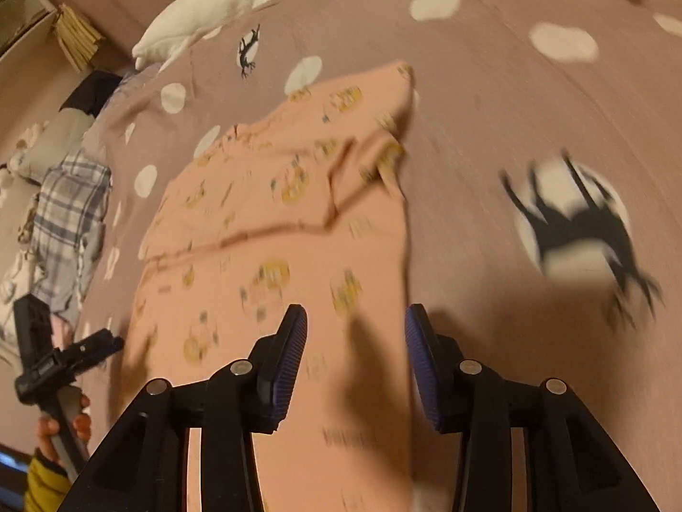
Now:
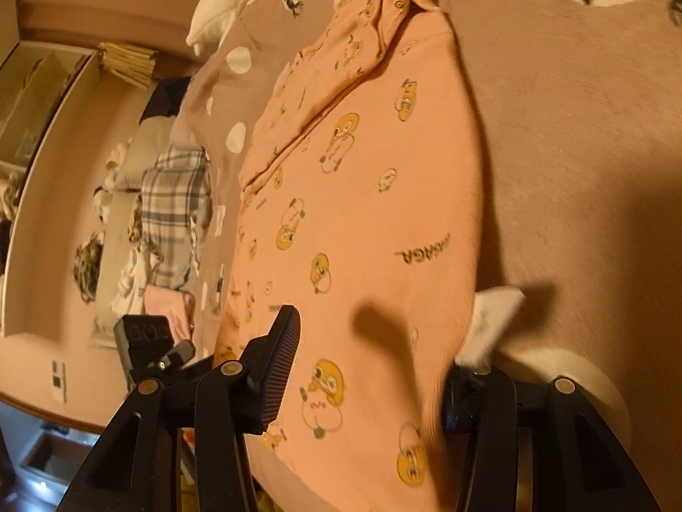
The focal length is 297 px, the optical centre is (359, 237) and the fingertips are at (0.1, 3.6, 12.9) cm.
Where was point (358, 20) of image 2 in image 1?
[312, 150]
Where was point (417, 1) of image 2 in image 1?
[383, 174]
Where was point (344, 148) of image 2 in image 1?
[269, 300]
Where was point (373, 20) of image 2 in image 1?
[330, 168]
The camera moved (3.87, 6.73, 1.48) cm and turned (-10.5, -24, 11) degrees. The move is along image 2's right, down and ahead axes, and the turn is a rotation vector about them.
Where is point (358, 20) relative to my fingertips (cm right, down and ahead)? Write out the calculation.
Same point in image 1: (312, 150)
Lens distortion: too large to triangulate
Depth by eye ~ 19.5 cm
Right of the camera ~ -0.1 cm
Down from the camera ~ -17.7 cm
Offset = (right, down, depth) - fingertips = (-0.1, -17.7, 19.5) - (0.1, 3.6, 12.9) = (-0.2, -21.3, 6.6) cm
Would the fingertips close on that exact spot? no
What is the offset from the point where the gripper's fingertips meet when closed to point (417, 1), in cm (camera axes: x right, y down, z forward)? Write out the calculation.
Same point in image 1: (383, 174)
Lens distortion: too large to triangulate
Depth by eye ~ 14.0 cm
Right of the camera ~ 3.7 cm
Down from the camera ~ -14.8 cm
Offset = (right, down, depth) - fingertips = (3.7, -14.8, 14.0) - (0.1, 3.6, 12.9) = (3.6, -18.4, 1.1) cm
Would the fingertips close on that exact spot? no
